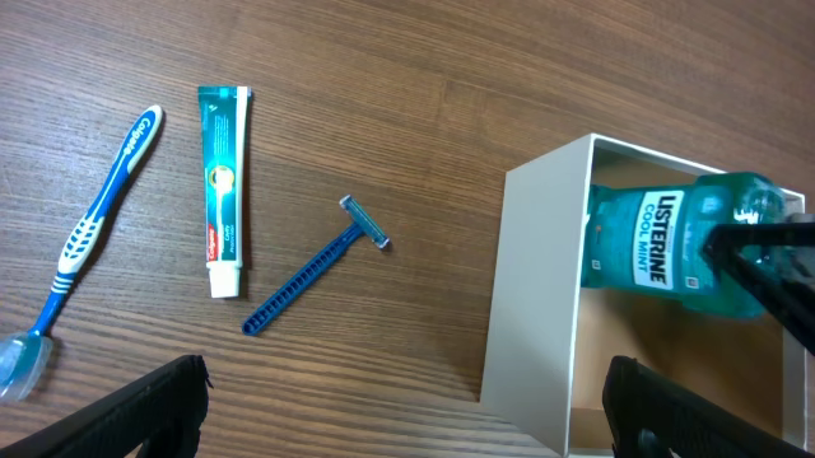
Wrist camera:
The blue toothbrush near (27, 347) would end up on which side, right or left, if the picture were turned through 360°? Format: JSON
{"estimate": "left"}
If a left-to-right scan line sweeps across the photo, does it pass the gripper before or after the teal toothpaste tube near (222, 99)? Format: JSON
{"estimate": "after"}
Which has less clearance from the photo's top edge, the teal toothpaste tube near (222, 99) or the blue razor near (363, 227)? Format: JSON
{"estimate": "the teal toothpaste tube"}
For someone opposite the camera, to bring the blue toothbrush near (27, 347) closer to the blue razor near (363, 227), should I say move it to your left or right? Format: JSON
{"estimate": "left"}
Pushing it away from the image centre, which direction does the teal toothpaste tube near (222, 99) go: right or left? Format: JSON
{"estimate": "left"}
